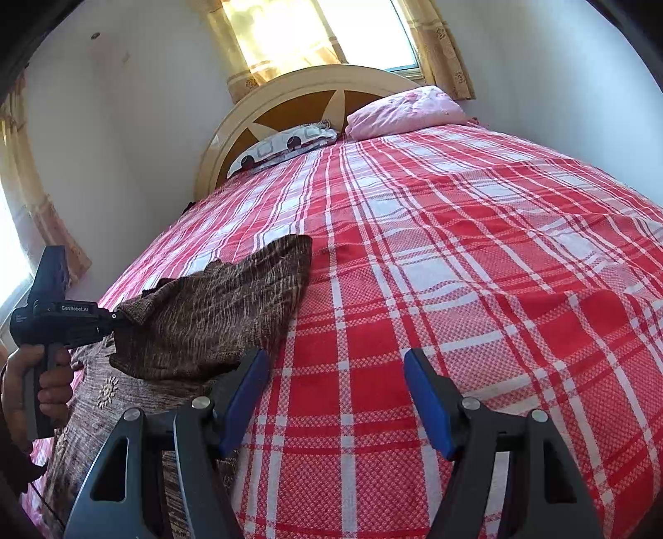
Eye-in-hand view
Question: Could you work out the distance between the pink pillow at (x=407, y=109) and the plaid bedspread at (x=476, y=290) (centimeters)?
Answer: 110.3 cm

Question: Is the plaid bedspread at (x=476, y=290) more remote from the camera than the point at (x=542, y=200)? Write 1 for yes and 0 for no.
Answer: 0

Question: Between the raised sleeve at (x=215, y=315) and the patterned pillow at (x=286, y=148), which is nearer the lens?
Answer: the raised sleeve

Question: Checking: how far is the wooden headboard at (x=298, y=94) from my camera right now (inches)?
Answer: 48.1 in

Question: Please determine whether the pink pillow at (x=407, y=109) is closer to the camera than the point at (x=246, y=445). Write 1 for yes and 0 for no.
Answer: 0

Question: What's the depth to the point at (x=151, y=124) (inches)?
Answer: 51.0 in

